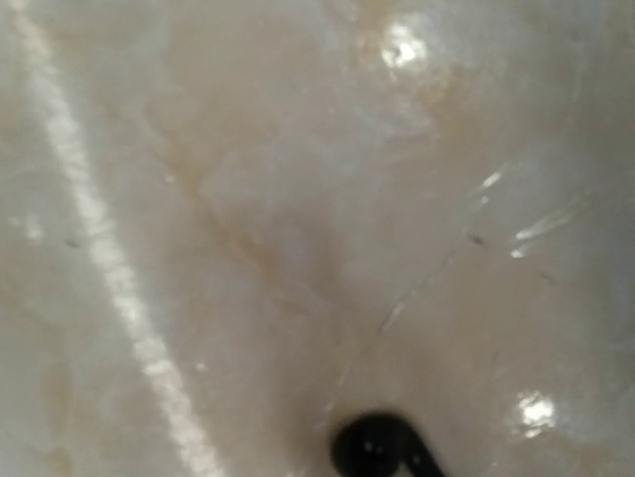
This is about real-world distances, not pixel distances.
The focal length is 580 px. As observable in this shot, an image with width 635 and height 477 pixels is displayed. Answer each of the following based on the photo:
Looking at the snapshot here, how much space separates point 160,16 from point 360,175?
0.183 feet

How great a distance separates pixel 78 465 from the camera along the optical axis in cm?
13.0

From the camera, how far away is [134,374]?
0.127m

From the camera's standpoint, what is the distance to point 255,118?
12.1 centimetres

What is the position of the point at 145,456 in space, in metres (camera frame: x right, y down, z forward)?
(-0.041, 0.052, 0.129)

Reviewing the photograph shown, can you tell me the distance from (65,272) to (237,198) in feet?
0.143

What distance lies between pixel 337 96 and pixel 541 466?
0.322 ft

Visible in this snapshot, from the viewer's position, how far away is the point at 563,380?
125 mm

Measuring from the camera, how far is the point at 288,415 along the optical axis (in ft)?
0.418

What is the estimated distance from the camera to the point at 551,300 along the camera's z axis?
0.124 metres

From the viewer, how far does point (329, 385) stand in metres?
0.127

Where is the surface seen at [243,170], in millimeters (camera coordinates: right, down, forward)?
(-16, -14, 122)

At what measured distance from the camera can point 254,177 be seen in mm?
122

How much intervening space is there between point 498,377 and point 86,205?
10.0cm

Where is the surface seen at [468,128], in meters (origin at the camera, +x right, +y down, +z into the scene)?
(0.032, -0.023, 0.120)

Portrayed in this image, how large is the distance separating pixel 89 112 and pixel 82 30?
1.9 centimetres

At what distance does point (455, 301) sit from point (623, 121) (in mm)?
56

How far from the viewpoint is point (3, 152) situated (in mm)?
123
